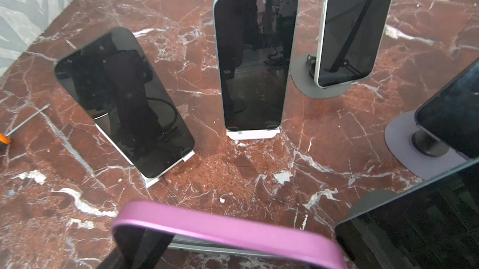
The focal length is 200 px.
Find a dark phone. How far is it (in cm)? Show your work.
Pixel: (107, 75)
Opposite edges: (88, 44), (163, 171)
Size in pixels = √((163 - 88)² + (171 - 44)²) = 147 px
Real size ≈ 14.4 cm
Depth = focal length · real size / size in pixels = 200 · 14.4 / 147 = 19.6 cm
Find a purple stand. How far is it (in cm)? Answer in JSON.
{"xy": [424, 165], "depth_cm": 22.8}
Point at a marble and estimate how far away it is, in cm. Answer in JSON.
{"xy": [24, 220], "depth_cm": 25.8}
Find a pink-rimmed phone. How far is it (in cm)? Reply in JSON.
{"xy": [204, 226], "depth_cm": 5.4}
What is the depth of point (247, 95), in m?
0.223
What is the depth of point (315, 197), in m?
0.229
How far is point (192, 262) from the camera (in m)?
0.212
